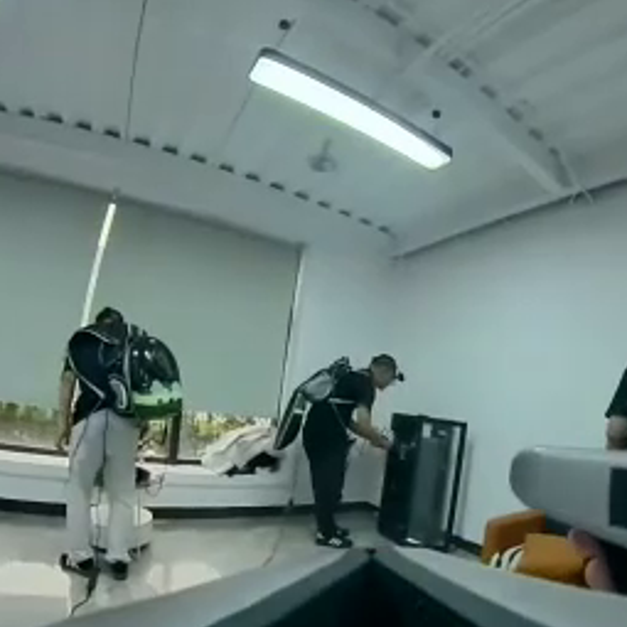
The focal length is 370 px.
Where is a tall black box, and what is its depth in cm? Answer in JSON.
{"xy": [421, 475], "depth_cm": 264.4}
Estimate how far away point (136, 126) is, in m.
2.151
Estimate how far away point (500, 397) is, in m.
2.590
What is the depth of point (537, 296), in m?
2.432
